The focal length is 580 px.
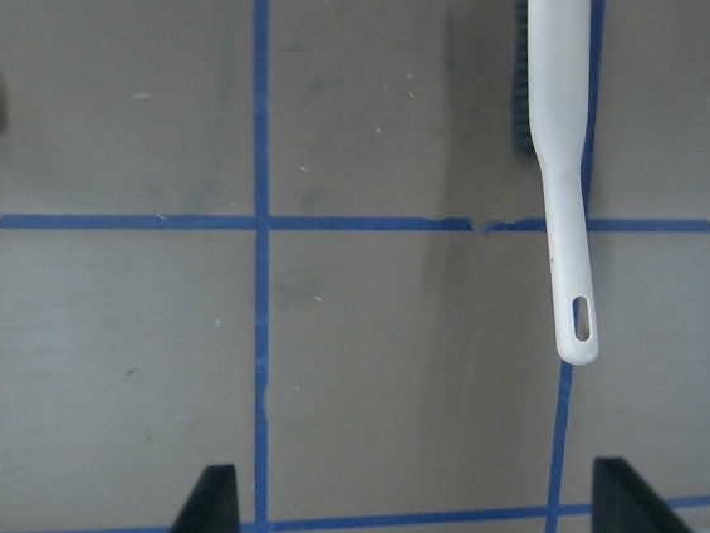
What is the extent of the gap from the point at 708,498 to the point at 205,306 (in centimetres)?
45.0

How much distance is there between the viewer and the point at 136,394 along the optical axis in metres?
0.426

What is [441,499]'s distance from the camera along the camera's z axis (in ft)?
1.533

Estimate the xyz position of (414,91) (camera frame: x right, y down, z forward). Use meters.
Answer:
(0.041, -0.122, 0.405)

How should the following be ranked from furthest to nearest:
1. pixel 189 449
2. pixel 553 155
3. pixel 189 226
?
pixel 189 449
pixel 189 226
pixel 553 155

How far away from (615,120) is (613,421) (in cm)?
23.9

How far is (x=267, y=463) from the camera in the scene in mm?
446

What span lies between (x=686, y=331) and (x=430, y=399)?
21.3cm

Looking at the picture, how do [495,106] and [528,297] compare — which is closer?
[495,106]

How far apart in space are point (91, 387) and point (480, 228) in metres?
0.305

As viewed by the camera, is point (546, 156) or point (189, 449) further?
point (189, 449)

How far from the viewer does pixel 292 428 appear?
44.3cm

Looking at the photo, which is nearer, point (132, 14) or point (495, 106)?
point (132, 14)

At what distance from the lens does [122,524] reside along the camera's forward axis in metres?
0.445

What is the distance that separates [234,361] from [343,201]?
0.463 ft

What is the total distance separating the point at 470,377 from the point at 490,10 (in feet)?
0.877

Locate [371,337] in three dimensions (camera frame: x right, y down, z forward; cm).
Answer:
(1.2, 5.3, 43.6)

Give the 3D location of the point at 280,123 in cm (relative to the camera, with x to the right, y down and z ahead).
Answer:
(-5.1, -9.8, 40.1)

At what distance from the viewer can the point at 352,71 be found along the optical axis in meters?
0.399

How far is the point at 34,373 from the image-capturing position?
0.416 m

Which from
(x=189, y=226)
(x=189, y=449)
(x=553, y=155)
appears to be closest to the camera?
(x=553, y=155)

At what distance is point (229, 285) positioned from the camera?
0.418 m

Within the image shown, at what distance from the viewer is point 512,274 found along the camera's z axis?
0.437m
